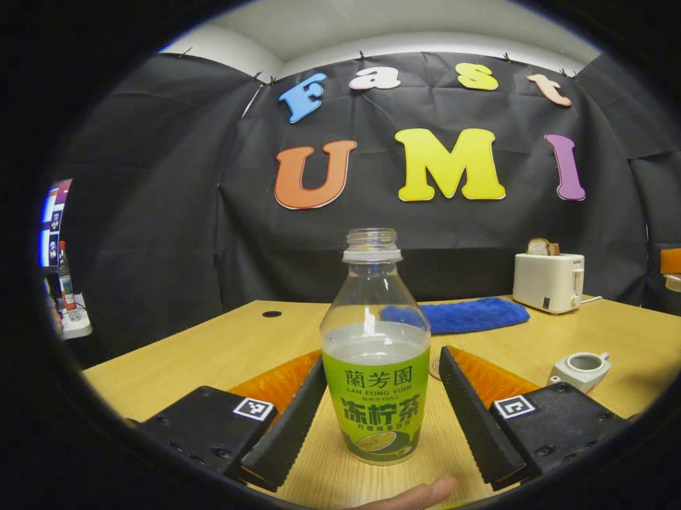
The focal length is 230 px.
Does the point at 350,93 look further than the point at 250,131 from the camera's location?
No

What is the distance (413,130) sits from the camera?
0.627m

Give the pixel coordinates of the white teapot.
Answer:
(582, 368)

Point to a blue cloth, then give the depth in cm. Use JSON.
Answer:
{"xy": [468, 315], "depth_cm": 39.9}

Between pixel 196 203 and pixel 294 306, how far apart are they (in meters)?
0.566

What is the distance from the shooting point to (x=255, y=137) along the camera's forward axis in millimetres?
806

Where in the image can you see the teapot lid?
(674, 282)

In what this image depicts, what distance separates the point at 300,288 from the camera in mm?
732

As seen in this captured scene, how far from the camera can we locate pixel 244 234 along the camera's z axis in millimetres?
788

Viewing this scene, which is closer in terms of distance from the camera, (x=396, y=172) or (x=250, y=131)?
(x=396, y=172)

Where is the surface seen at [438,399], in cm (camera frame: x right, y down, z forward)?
(9.3, 17.4, 17.5)

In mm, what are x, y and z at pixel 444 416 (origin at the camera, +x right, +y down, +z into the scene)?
(88, 175, 145)

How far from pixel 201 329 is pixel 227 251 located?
44.1 cm

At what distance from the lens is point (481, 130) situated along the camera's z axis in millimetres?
553

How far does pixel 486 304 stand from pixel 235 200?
90.5 centimetres

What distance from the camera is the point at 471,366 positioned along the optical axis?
10.1 cm

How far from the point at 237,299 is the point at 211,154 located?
0.671 m

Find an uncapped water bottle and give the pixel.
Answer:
(374, 354)

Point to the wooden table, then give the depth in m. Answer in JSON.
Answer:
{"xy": [213, 347], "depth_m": 0.334}

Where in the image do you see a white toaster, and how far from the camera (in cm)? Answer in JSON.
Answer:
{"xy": [547, 282], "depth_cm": 35.7}

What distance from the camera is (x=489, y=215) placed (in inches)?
21.97

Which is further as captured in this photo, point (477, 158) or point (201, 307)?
point (201, 307)

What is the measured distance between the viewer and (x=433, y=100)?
23.87 inches
